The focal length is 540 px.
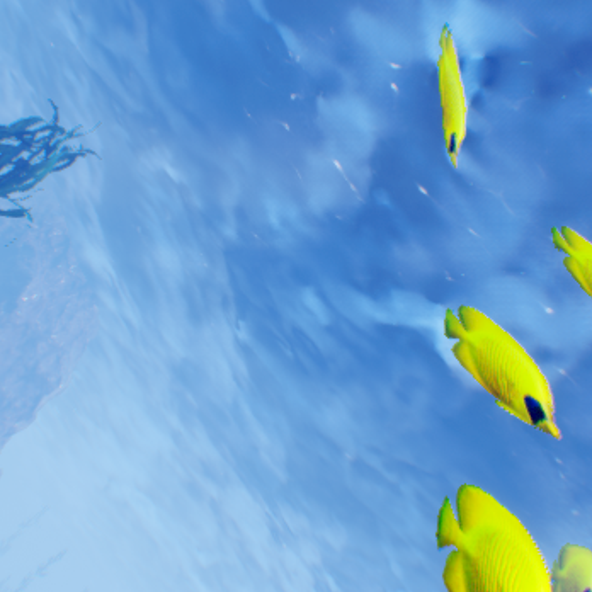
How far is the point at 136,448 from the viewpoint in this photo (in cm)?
3264

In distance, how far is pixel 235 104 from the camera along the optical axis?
503 inches

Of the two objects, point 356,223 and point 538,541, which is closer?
point 356,223

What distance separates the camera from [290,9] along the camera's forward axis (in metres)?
10.4

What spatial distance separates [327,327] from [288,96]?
20.2 feet

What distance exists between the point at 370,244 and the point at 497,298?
2.95m

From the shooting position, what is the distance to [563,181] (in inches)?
343

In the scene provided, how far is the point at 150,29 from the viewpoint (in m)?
13.5

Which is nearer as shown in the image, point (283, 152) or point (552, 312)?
point (552, 312)

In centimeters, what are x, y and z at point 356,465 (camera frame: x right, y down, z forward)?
(180, 507, 1716)

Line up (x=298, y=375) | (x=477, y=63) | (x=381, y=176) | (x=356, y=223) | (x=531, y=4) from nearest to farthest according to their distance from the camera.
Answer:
1. (x=531, y=4)
2. (x=477, y=63)
3. (x=381, y=176)
4. (x=356, y=223)
5. (x=298, y=375)

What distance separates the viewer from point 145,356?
24.7 m

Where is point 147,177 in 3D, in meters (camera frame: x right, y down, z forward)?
(-4.82, -3.86, 17.14)

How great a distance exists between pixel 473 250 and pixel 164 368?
16.7 metres

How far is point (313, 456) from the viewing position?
18.7 meters

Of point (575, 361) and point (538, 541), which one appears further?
point (538, 541)

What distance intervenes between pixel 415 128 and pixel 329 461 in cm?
1183

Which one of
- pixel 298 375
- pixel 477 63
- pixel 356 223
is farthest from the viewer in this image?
pixel 298 375

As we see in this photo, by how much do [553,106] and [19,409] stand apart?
22.4m

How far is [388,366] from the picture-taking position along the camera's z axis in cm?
1386

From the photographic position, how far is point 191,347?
828 inches

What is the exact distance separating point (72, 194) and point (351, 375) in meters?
14.0

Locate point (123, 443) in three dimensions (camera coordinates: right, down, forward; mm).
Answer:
(-10715, 8928, 34180)
